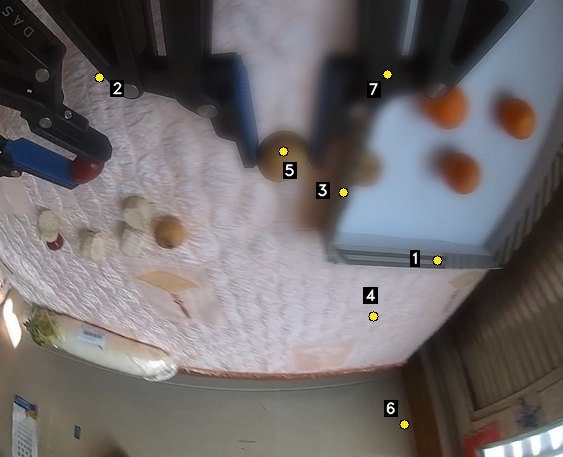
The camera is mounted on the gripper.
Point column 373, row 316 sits 34.0 cm from the camera.
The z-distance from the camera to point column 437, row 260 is 21.7 cm.
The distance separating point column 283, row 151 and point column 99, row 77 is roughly 15.0 cm.
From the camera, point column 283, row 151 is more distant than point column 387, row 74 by 4.8 cm.
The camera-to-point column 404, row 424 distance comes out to 53.3 cm.
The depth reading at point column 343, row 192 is 17.0 cm.
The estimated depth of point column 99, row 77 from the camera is 12.8 cm.
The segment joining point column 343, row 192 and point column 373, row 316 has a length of 24.4 cm.
